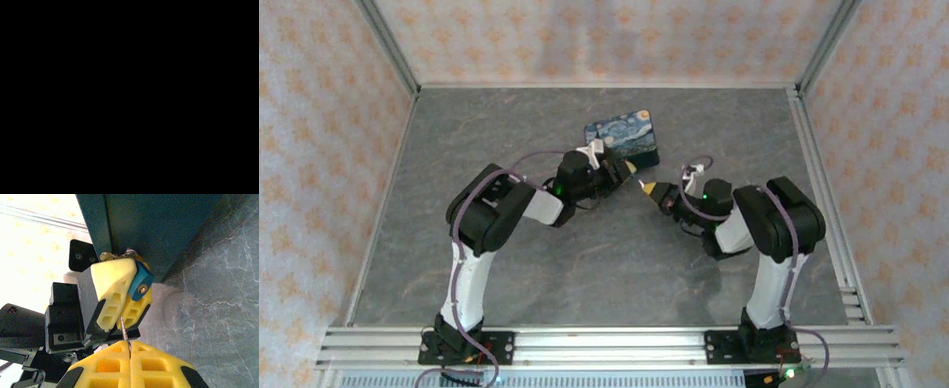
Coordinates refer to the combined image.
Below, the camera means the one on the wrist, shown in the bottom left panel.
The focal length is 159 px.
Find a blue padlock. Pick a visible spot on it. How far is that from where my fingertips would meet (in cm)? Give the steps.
Where the fingertips would meet: at (131, 349), depth ~ 9.3 cm
Blue padlock: at (141, 279), depth ~ 11.9 cm
Forward = object depth - fingertip depth = 11.9 - 9.3 = 2.6 cm
Right of the fingertips ~ 0.7 cm
Down from the fingertips ~ -4.3 cm
Total distance = sqrt(forward**2 + right**2 + down**2) = sqrt(2.6**2 + 0.7**2 + (-4.3)**2) = 5.1 cm
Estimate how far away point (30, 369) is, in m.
0.216
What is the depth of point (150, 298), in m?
0.147
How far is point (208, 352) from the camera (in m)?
0.124
